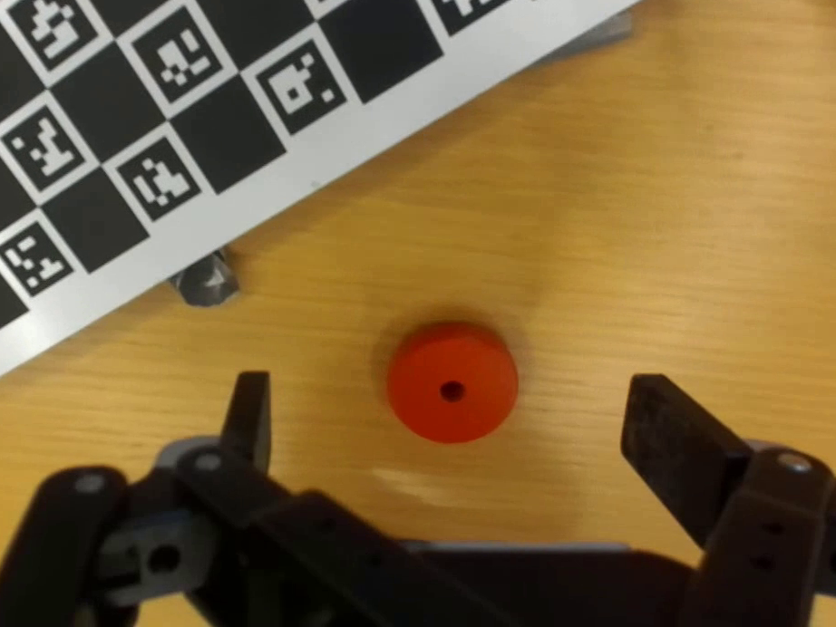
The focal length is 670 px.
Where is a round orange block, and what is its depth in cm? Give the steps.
Position in the image: (453, 377)
Endpoints: (385, 382), (518, 382)
Size in the image = 518 - 385 = 133 px
Real size ~ 3.7 cm
Distance from the camera = focal length * real size / size in the image = 670 * 3.7 / 133 = 18.6 cm
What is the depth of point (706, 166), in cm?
16.8
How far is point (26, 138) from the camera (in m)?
0.156
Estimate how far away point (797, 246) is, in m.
0.176
